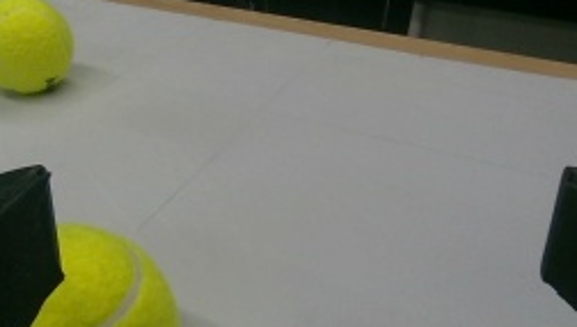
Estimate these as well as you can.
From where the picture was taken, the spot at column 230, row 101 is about 33.9cm away.
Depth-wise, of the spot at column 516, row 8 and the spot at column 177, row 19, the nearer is the spot at column 177, row 19.
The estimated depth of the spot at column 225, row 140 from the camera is 29.8cm.
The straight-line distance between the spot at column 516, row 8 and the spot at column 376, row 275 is 147.4cm.
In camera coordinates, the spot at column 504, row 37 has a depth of 151.1cm.
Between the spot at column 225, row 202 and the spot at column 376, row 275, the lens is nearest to the spot at column 376, row 275.
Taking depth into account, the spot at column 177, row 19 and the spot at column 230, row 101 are 18.1cm apart.
